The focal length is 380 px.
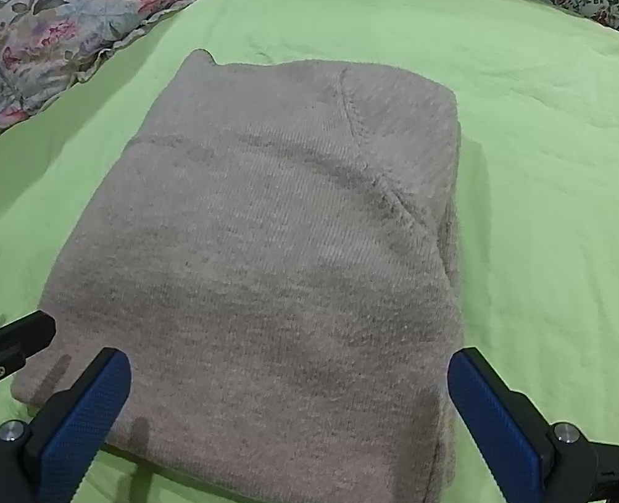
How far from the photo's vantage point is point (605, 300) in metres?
0.17

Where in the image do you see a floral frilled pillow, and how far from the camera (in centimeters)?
[75,20], 40.1 centimeters

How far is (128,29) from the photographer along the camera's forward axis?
45.3 cm

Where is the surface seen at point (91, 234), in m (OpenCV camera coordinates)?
(-0.123, -0.009, 0.190)

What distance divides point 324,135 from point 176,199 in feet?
0.30

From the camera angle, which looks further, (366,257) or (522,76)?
(522,76)

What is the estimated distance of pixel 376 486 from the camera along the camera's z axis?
129 mm

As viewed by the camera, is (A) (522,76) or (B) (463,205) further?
(A) (522,76)

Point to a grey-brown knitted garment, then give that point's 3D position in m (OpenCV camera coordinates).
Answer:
(279, 279), at (-0.013, 0.012, 0.165)

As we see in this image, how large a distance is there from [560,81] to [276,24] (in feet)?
1.04

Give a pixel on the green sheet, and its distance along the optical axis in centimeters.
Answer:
(613, 218), 20.2 centimeters

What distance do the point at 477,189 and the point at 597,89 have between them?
213mm

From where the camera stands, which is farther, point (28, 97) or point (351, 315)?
point (28, 97)

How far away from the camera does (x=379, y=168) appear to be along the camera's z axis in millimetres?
188

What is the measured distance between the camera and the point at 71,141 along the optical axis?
1.173 feet

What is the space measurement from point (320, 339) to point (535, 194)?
179mm

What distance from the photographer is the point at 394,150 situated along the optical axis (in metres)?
0.20

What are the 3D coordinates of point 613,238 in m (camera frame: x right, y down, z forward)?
(0.202, -0.007, 0.193)

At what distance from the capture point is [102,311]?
0.570ft

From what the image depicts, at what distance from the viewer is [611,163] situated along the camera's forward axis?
22.6 cm
